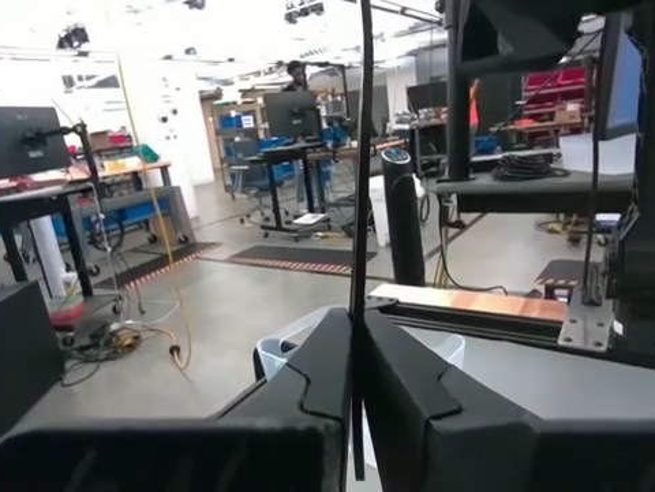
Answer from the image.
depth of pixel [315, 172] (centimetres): 517.9
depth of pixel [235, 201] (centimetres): 609.9
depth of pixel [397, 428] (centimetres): 7.1
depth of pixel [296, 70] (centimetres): 531.4
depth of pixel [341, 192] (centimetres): 539.8
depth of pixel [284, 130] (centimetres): 458.3
